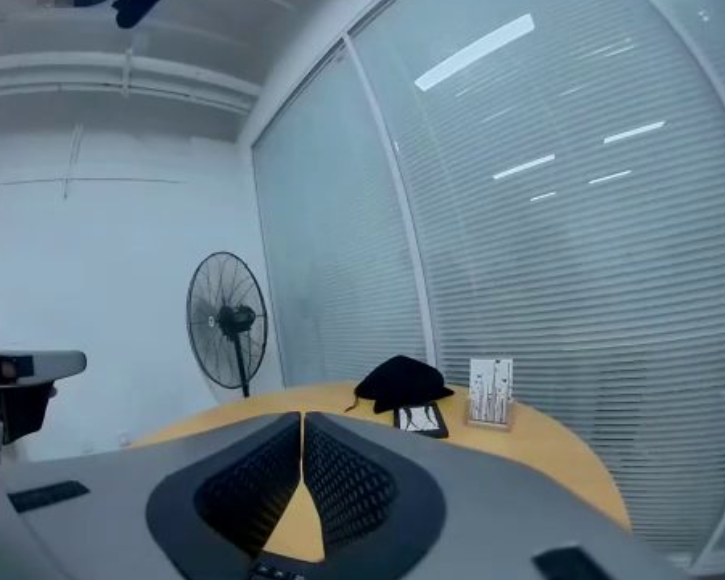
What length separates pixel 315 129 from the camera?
1.160 meters

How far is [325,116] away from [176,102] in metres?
1.655

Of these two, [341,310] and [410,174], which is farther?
[341,310]

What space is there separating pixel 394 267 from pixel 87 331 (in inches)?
67.12

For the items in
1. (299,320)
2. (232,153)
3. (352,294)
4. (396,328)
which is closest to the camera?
(396,328)

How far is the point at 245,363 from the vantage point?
1261 mm

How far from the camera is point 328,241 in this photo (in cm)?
117.7

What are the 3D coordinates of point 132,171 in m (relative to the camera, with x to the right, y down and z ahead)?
(-1.575, -0.869, 1.136)

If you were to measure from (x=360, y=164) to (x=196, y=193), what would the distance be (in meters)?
1.325

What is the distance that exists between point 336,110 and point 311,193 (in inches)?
17.78

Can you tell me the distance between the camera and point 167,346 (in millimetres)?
1184

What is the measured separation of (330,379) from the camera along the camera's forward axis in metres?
1.246

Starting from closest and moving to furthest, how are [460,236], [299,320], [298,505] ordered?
[298,505] → [460,236] → [299,320]

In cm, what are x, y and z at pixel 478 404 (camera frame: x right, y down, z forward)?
(25.7, 24.2, 49.4)

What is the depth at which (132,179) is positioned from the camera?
1.135 meters

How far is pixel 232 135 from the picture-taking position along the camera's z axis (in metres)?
1.791

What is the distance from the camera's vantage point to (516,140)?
24.62 inches

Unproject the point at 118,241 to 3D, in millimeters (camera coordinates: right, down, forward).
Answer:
(-1508, -314, 1039)

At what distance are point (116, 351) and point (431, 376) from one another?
163.8 cm

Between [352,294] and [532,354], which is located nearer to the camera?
[532,354]

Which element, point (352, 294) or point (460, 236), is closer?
point (460, 236)

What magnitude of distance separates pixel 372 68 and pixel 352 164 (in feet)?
1.535

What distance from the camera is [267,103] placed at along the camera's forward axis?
1427 millimetres
